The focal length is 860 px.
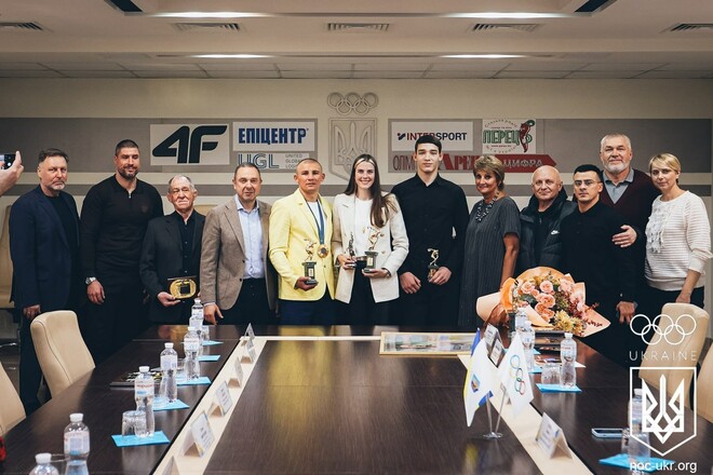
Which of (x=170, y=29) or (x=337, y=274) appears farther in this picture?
(x=170, y=29)

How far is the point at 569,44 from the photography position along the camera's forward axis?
8.02 m

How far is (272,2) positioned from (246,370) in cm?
404

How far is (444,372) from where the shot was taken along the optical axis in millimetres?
3646

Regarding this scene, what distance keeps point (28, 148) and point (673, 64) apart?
6839 millimetres

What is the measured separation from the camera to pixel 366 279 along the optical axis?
19.6ft

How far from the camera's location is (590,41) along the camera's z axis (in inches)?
315

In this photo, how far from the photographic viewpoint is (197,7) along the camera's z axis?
22.8 feet

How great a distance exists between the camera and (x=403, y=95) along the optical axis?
31.1ft

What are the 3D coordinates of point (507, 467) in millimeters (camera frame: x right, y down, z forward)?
(410, 627, 2346)

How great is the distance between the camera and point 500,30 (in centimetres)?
775

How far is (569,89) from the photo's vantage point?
31.3ft

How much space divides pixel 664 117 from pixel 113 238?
6295 mm

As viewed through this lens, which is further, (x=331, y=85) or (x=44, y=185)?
(x=331, y=85)

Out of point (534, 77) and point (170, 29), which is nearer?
point (170, 29)

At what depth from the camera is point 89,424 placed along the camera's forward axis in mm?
2738

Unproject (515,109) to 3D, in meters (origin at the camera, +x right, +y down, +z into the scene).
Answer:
(1.76, -1.41, 9.52)

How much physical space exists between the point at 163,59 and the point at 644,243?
493 cm

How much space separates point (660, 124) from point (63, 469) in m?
8.65

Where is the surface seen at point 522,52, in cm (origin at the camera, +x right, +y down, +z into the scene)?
(154, -172, 803)

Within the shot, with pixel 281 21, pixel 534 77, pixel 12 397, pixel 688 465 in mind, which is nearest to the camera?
pixel 688 465

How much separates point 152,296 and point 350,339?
75.1 inches

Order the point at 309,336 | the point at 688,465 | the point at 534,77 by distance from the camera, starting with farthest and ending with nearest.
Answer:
the point at 534,77 > the point at 309,336 > the point at 688,465
